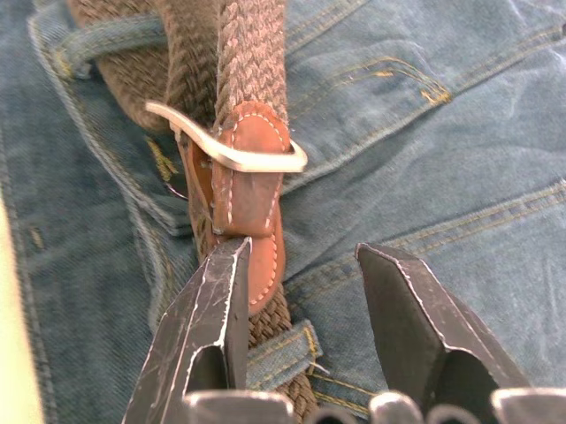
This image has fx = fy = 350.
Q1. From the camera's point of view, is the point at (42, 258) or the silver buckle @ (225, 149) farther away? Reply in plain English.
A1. Of the silver buckle @ (225, 149) and the point at (42, 258), the one sitting further away is the point at (42, 258).

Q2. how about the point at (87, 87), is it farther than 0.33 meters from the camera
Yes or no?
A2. no

